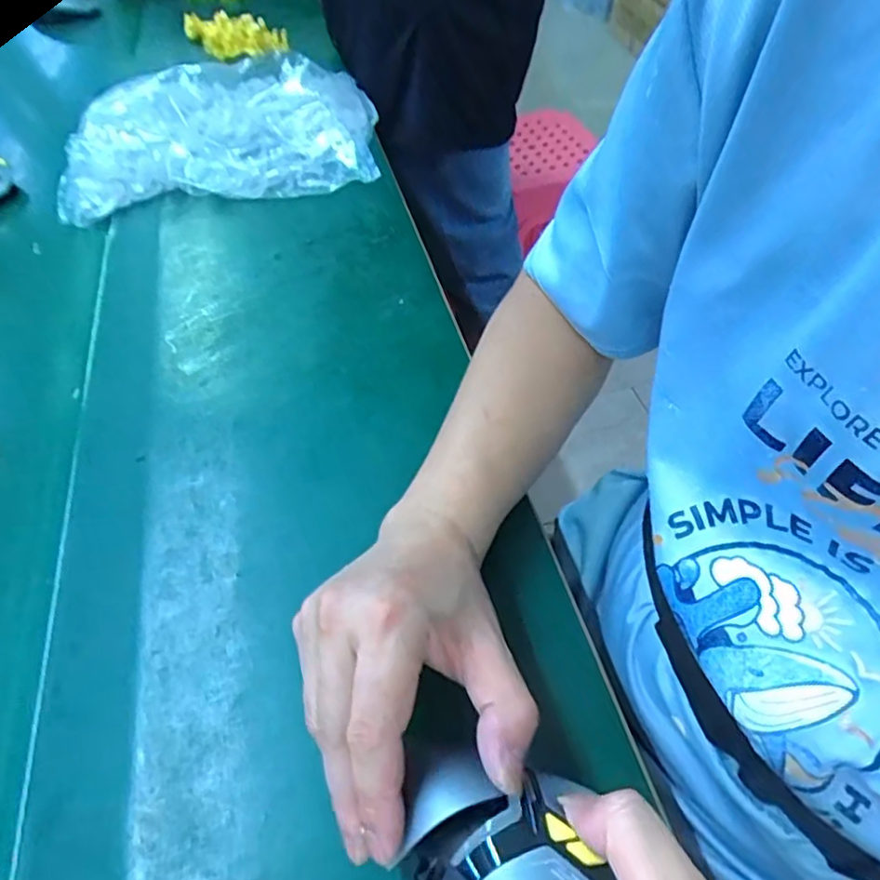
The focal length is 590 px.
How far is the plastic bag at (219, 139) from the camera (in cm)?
70.9
